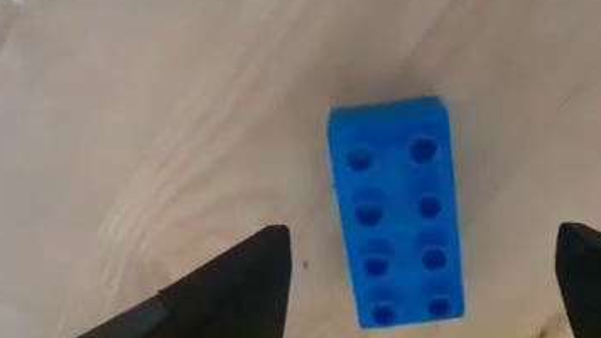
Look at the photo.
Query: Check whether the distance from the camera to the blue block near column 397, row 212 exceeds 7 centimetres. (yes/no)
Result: Yes
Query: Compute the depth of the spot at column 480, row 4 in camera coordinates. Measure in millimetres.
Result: 140 millimetres
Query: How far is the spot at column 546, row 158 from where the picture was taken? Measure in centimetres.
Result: 15.4 centimetres
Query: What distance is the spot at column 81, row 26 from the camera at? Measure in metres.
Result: 0.153 metres
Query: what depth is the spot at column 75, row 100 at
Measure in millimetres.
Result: 162 millimetres
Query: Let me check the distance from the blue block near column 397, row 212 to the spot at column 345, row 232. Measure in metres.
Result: 0.015 metres
